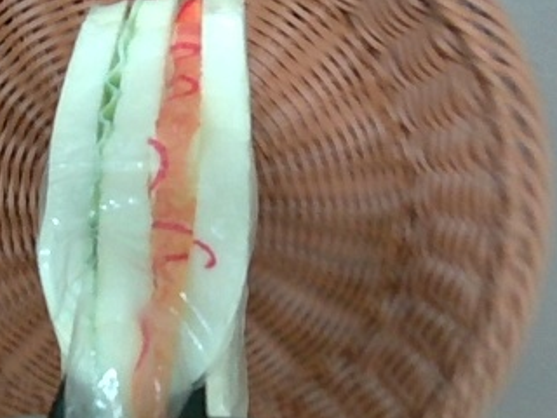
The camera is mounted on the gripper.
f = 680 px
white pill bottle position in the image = Not visible.
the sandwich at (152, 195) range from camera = 6in.
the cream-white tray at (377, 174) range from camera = Not found.
